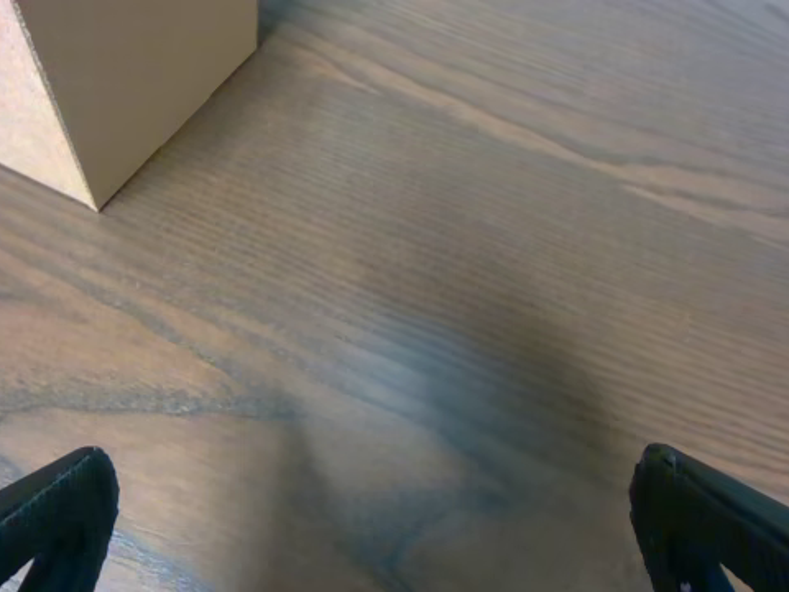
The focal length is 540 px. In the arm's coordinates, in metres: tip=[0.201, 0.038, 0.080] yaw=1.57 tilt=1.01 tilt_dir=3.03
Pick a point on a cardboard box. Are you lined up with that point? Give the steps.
Cardboard box: at (56, 83)
Going straight down, the gripper lands at: (320, 555)
Gap right in the image ≈ -0.099 m
Gap up in the image ≈ 0.129 m
Image right, in the arm's axes = (cos(yaw), sin(yaw)) = (cos(1.57), sin(1.57)) = (0.001, 1.000)
Image up, in the arm's axes = (-sin(yaw), cos(yaw)) = (-1.000, 0.001)
Move = gap right · image right + gap up · image up = -0.099 · (0.001, 1.000) + 0.129 · (-1.000, 0.001) = (-0.129, -0.099) m
Target = tip + move = (0.201, 0.038) + (-0.129, -0.099) = (0.072, -0.061) m
Length of the move = √((-0.129)² + (-0.099)²) = 0.163 m
Lined up (within 0.02 m)? 0.163 ≥ 0.02, so no
